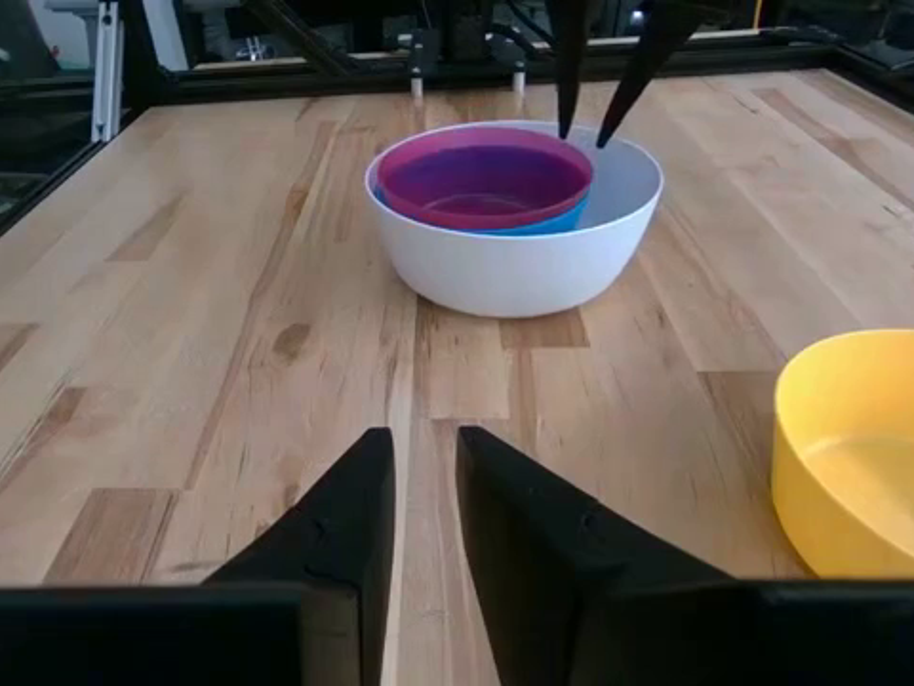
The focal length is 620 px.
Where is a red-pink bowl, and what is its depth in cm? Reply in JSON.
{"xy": [486, 178], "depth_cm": 39.9}
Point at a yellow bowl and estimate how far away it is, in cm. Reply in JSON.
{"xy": [871, 450], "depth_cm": 24.4}
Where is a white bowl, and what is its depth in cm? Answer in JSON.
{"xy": [486, 275], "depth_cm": 30.5}
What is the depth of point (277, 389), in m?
0.307
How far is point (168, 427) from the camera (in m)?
0.292
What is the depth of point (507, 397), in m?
0.290
